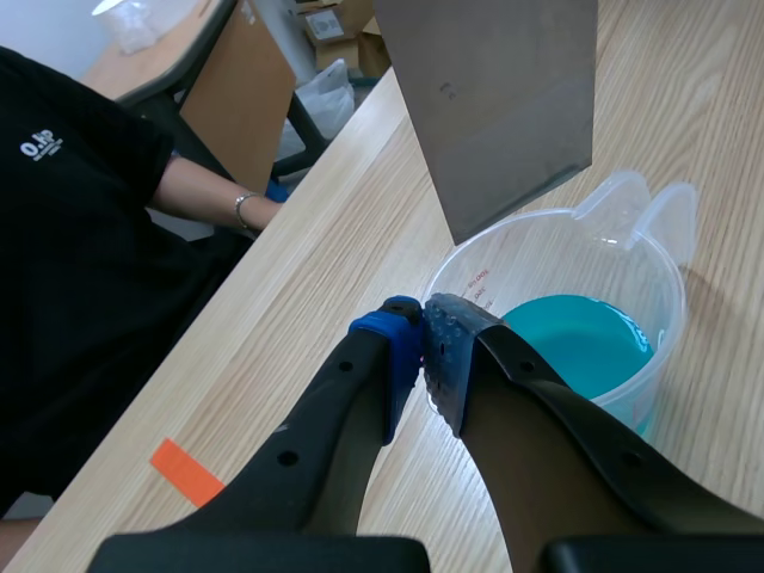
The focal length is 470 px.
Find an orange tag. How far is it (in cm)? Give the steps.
Location: (182, 470)
Endpoints: (175, 486), (196, 461)
Size in pixels = sqrt((196 - 175)^2 + (486 - 461)^2) = 33 px
Actual size ≈ 2.1 cm
Distance from the camera = focal length * actual size / size in pixels = 470 * 2.1 / 33 = 29.9 cm
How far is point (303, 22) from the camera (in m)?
1.92
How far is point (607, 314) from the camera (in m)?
0.21
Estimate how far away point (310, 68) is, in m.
2.06
